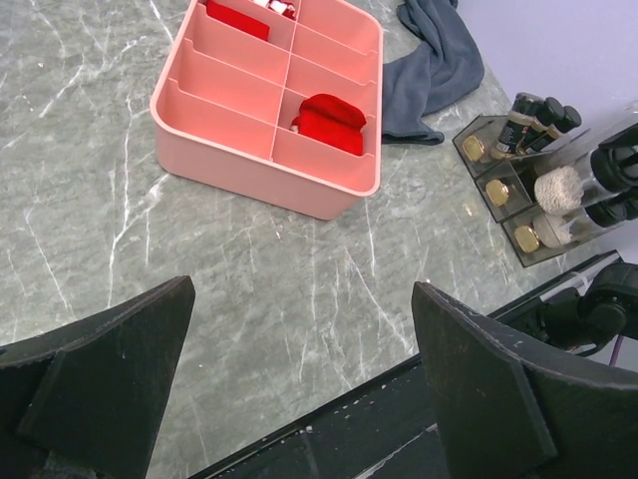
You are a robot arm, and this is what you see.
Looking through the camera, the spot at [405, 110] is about 0.580 metres away.
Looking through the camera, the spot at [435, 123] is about 0.644 metres away.
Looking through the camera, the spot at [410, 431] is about 0.411 metres away.
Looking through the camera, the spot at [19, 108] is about 0.377 metres away.
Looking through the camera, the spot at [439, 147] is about 0.624 metres away.
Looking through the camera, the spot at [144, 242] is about 0.377 metres away.
